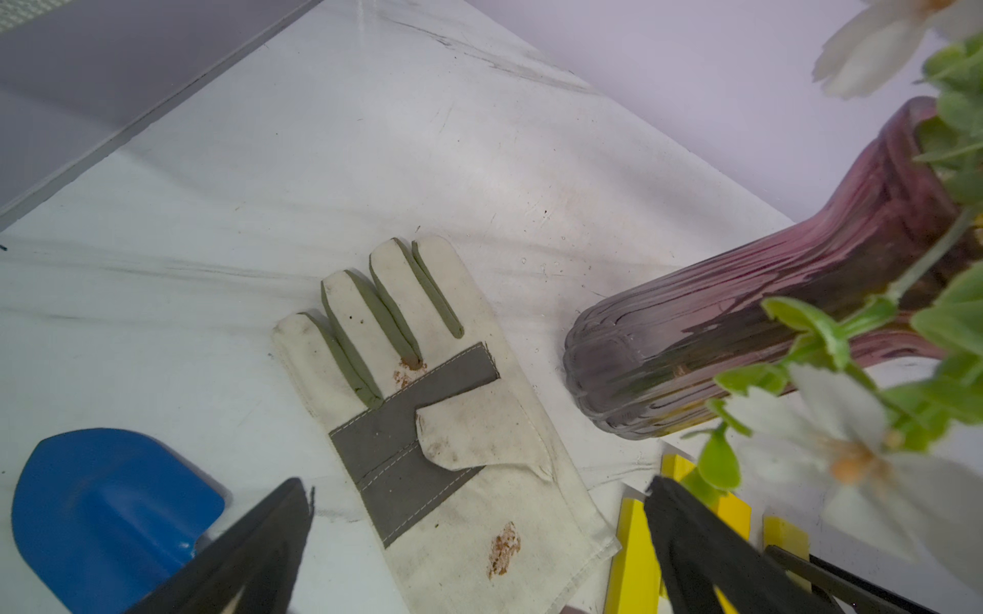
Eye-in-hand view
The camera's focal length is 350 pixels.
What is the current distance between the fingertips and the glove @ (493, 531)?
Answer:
162 mm.
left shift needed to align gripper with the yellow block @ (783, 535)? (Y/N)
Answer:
N.
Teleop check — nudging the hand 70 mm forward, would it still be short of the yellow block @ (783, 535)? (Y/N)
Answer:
Y.
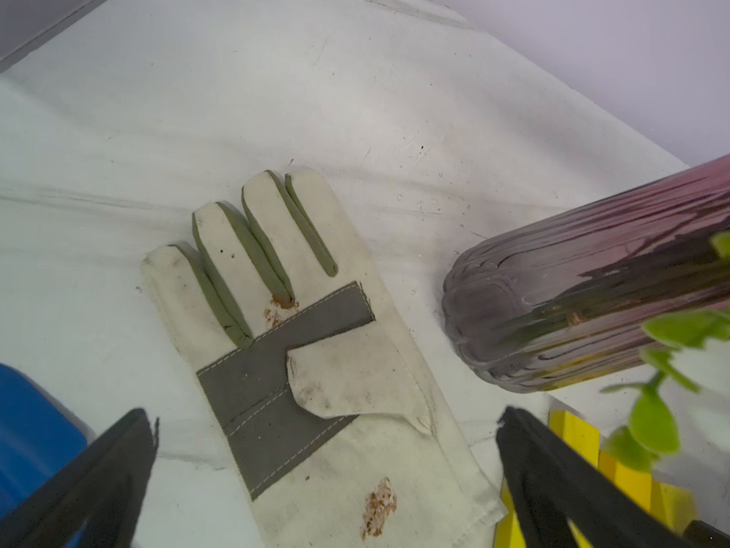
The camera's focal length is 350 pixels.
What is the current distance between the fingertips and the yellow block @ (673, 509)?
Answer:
324 mm.
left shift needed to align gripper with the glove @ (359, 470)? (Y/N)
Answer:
N.
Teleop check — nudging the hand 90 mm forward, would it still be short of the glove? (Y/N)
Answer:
N.
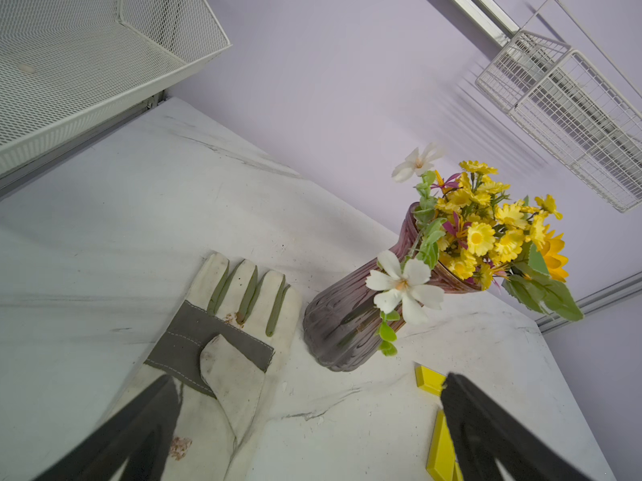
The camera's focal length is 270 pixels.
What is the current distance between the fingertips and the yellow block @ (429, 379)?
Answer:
415 mm.
